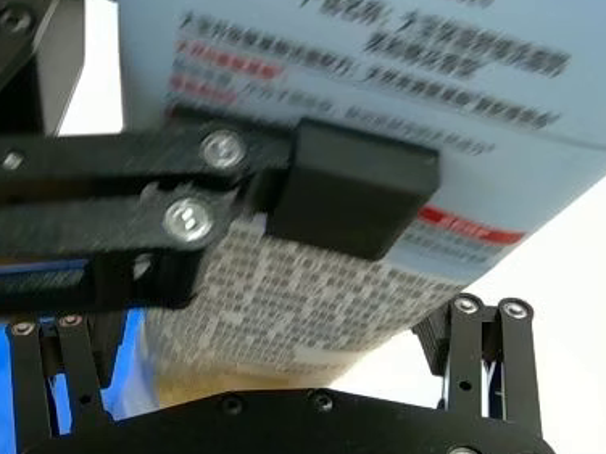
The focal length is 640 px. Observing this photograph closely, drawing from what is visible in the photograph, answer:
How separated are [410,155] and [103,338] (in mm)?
97

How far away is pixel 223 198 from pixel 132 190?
0.013m

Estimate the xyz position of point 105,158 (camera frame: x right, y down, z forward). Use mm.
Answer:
(-28, -10, 86)

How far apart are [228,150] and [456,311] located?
92mm

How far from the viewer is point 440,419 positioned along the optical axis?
4.86 inches

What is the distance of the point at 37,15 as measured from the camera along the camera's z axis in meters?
0.076

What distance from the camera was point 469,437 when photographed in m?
0.121

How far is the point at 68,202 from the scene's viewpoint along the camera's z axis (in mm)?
85

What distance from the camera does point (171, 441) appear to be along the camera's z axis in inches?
4.44

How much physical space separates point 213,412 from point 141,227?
0.159 feet

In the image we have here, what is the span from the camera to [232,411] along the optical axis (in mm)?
120

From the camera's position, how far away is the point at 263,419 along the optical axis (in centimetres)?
11.9

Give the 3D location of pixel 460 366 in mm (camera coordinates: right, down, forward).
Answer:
(35, 32, 150)

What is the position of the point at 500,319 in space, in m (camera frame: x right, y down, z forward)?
(0.047, 0.022, 0.159)

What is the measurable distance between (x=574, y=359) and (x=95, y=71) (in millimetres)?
518

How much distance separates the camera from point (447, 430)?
0.399 ft

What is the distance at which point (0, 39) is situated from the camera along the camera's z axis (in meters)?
0.074
